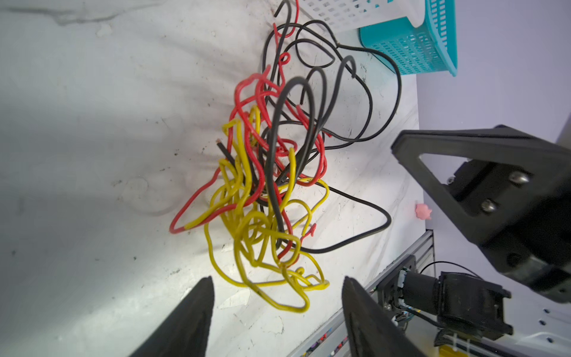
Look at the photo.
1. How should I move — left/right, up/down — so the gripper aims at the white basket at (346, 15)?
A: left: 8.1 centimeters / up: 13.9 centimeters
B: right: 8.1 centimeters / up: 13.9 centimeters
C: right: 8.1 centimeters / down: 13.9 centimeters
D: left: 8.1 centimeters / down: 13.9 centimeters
B
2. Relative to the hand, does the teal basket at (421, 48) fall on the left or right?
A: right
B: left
A
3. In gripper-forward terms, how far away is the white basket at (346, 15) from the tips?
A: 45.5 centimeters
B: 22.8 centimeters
B
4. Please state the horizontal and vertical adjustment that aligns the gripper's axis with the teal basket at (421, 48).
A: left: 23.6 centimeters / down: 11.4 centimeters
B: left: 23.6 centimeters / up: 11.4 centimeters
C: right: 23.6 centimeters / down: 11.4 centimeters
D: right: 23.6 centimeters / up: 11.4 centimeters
D
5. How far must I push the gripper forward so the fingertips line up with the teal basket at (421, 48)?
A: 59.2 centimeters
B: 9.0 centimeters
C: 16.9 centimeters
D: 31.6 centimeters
D
